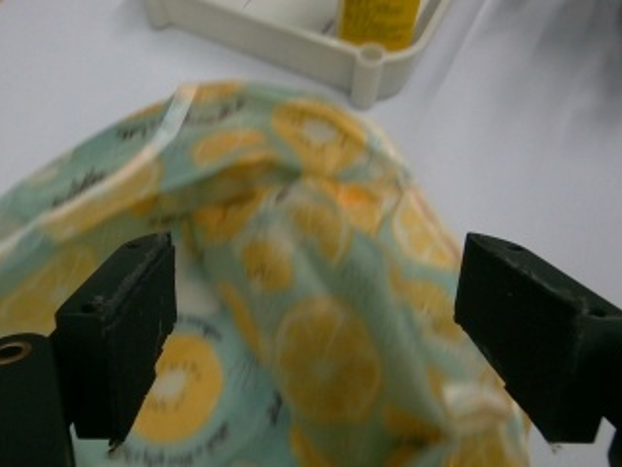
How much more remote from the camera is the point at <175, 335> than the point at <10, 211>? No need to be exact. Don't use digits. thirty-nine millimetres
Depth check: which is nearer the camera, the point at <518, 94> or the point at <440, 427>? the point at <440, 427>
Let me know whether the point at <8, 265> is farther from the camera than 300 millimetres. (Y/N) N
